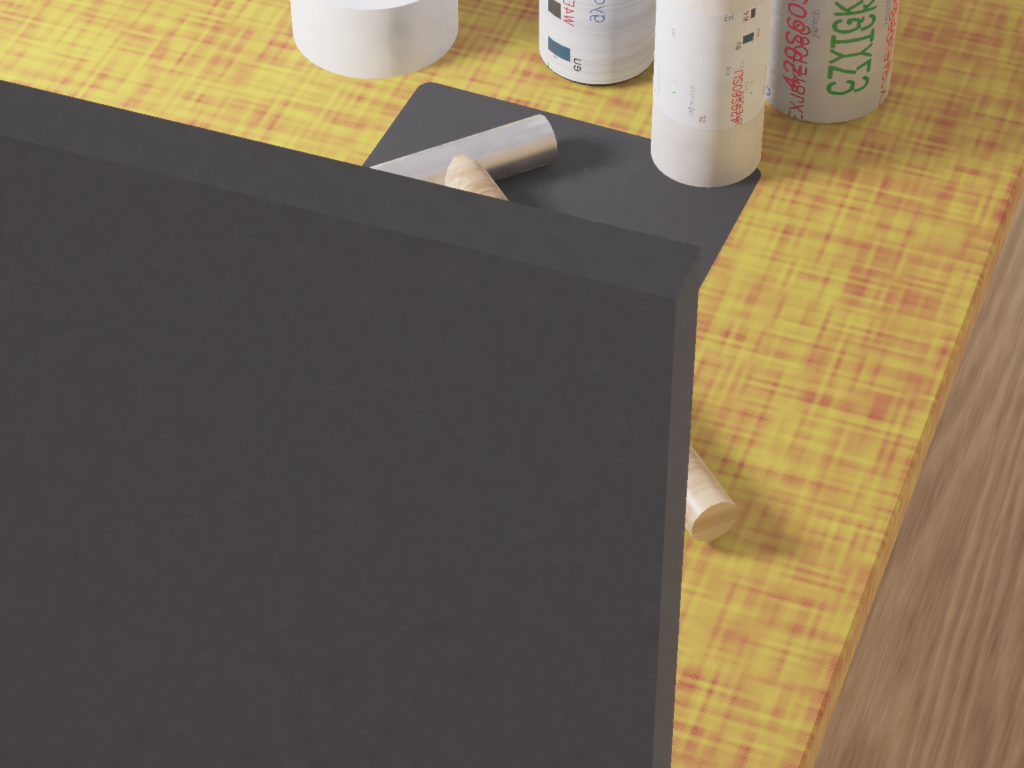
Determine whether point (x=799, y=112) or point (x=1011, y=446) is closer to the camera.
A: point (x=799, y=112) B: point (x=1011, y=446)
A
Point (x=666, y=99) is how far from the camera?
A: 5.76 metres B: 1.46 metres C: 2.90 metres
B
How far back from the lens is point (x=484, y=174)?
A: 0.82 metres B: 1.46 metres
B
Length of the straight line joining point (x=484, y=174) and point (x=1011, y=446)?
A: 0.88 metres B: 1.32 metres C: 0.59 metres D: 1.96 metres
B
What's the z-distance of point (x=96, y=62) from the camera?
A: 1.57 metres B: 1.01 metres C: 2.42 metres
A
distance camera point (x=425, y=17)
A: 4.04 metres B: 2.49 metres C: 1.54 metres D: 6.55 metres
C
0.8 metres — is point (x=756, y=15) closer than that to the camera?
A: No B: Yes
A
